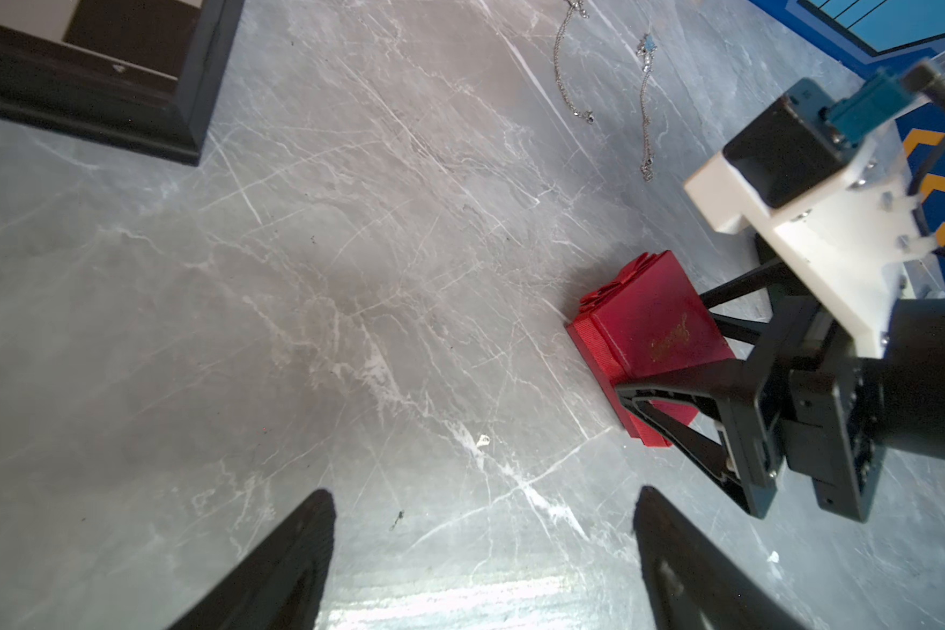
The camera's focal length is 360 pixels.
Is the red jewelry box at (643, 330) leftwards compared to the claw? Write 1 for yes and 0 for no. 0
Teleop check — nudging the hand 2 inches forward, would it still be short of the red jewelry box at (643, 330)? Write 1 for yes and 0 for no. 1
